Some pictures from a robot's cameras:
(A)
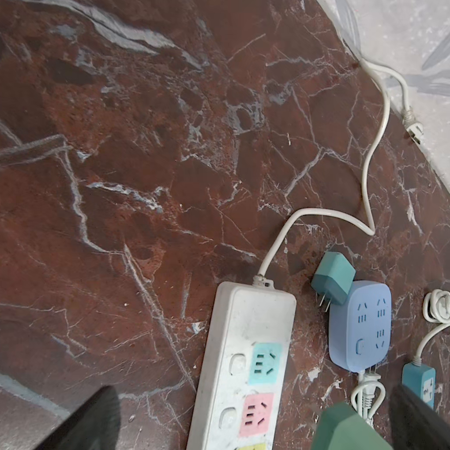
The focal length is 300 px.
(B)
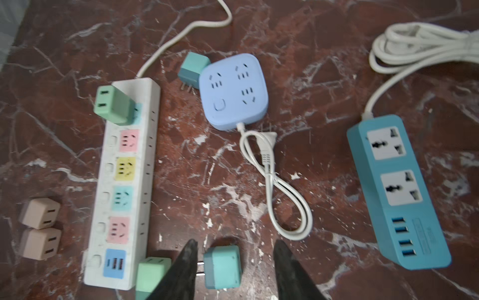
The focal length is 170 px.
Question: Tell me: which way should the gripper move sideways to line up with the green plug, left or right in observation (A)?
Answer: right

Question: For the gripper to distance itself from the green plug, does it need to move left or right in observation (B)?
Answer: right

